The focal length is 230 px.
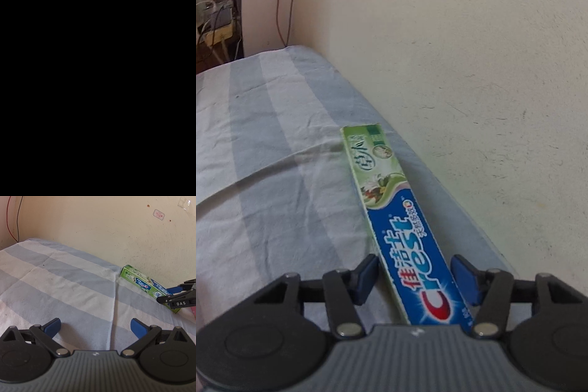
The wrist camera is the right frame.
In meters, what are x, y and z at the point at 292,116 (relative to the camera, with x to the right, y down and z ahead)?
(-0.110, -0.087, 0.228)

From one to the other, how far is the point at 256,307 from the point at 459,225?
0.166 m

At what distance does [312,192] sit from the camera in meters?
0.175

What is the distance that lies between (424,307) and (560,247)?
129 millimetres

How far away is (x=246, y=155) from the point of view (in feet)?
0.608

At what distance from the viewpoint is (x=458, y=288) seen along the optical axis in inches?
4.38

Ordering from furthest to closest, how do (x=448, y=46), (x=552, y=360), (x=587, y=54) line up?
(x=448, y=46), (x=587, y=54), (x=552, y=360)

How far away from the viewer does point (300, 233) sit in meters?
0.152

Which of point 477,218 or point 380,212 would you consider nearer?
point 380,212

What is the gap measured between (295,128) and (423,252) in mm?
181

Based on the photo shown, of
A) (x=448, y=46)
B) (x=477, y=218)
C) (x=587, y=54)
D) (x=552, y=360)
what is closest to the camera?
(x=552, y=360)

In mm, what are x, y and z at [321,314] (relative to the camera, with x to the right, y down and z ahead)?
(-42, 66, 114)

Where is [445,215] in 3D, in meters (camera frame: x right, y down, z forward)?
(0.045, 0.016, 0.193)

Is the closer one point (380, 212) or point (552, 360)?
point (552, 360)

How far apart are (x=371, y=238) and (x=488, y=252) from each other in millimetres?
98

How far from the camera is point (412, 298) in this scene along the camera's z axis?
109 millimetres

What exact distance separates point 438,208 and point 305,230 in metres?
0.110

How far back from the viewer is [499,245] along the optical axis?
7.40 inches

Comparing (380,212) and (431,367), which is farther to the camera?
(380,212)

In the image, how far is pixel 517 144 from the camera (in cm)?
15.4

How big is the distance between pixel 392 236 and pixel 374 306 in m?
0.049

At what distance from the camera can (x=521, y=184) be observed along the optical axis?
0.164m

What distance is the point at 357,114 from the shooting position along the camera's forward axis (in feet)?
0.819
